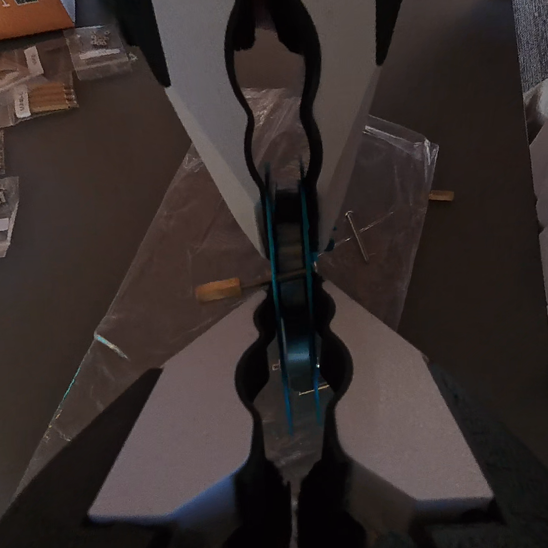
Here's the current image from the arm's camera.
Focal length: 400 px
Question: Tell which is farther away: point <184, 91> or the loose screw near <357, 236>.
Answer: loose screw near <357, 236>

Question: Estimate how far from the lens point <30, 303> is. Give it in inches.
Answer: 10.4

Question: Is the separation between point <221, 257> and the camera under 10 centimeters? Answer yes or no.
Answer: no

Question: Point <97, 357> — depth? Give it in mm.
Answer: 244

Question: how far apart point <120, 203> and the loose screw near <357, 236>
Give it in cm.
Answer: 16.4

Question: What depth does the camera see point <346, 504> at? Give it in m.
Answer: 0.068

